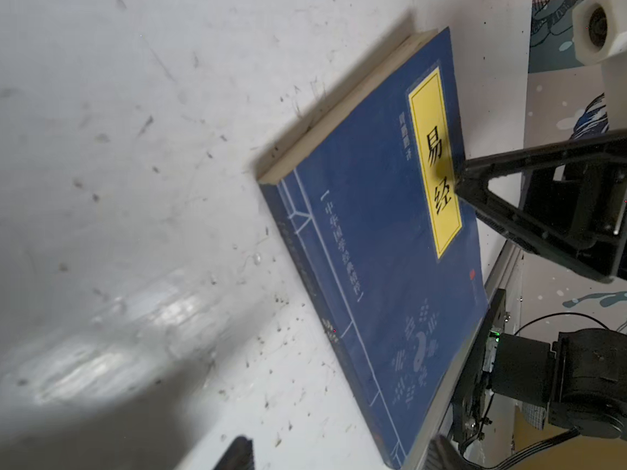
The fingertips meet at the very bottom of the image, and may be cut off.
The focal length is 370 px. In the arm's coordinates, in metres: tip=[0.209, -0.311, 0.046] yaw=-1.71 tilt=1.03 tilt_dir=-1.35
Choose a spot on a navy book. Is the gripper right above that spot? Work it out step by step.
Navy book: at (378, 228)
Where the gripper would land: (238, 411)
Error right in the image: about 0.065 m
Error up in the image: about 0.046 m
Image right, in the arm's axes = (cos(yaw), sin(yaw)) = (cos(-1.71), sin(-1.71)) = (-0.139, -0.990)
Image up, in the arm's axes = (-sin(yaw), cos(yaw)) = (0.990, -0.139)
Move = error right * image right + error up * image up = 0.065 * (-0.139, -0.990) + 0.046 * (0.990, -0.139) = (0.037, -0.071) m
Goal = tip + move = (0.209, -0.311) + (0.037, -0.071) = (0.246, -0.382) m
Length of the move = sqrt(0.037^2 + (-0.071)^2) = 0.080 m
Lined up (within 0.02 m)? 0.080 >= 0.02, so no
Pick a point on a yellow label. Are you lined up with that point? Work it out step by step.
Yellow label: at (425, 97)
Where the gripper would land: (238, 411)
Error right in the image: about 0.101 m
Error up in the image: about 0.101 m
Image right, in the arm's axes = (cos(yaw), sin(yaw)) = (cos(-1.71), sin(-1.71)) = (-0.139, -0.990)
Image up, in the arm's axes = (-sin(yaw), cos(yaw)) = (0.990, -0.139)
Move = error right * image right + error up * image up = 0.101 * (-0.139, -0.990) + 0.101 * (0.990, -0.139) = (0.086, -0.114) m
Goal = tip + move = (0.209, -0.311) + (0.086, -0.114) = (0.295, -0.425) m
Length of the move = sqrt(0.086^2 + (-0.114)^2) = 0.143 m
Lined up (within 0.02 m)? 0.143 >= 0.02, so no
